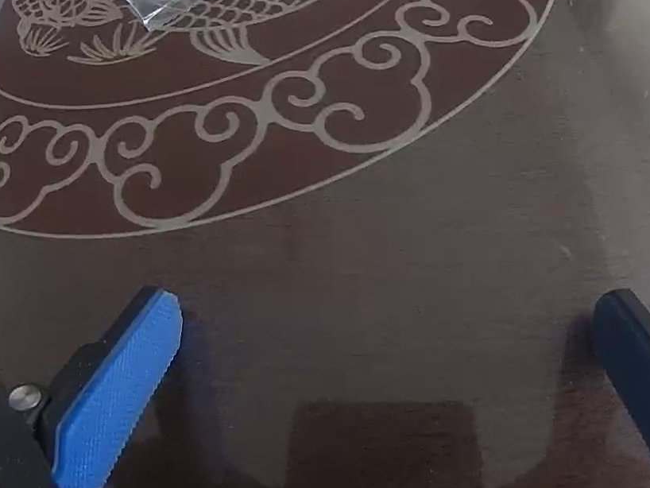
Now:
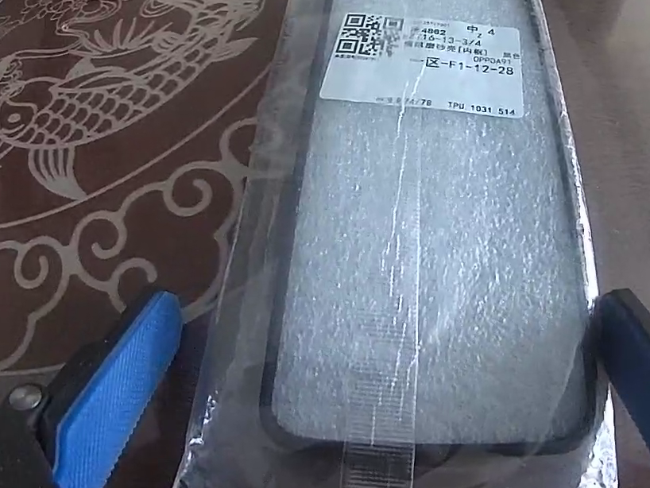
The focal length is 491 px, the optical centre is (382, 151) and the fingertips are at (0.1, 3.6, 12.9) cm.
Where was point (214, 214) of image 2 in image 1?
[407, 67]
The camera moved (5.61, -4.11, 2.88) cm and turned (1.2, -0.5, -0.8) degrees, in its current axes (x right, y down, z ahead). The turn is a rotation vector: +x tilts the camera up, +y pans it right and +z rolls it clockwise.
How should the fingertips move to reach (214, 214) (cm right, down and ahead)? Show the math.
In image 1: (407, 67)
Lens distortion: small
With the camera's turn undone = (407, 67) rotated by (-1.2, 0.5, 0.8) degrees = (412, 78)
Parallax in x = 412 − 214 = 198 px
Pixels from centre = 412 − 382 = 30 px
Depth = (focal length × move right − pixels from centre × move ahead) / parallax = (491 × 5.61 − 30 × 2.88) / 198 = (2754.51 − 86.4) / 198 = 2668.11 / 198 = 13.5 cm
Right of the camera ≈ -4.8 cm
Down from the camera ≈ 1.8 cm
From the fingertips = (right, down, depth) − fingertips = (-4.8, 1.8, 13.5) − (0.1, 3.6, 12.9) = (-4.9, -1.8, 0.6) cm
Would the fingertips close on that exact spot? maybe
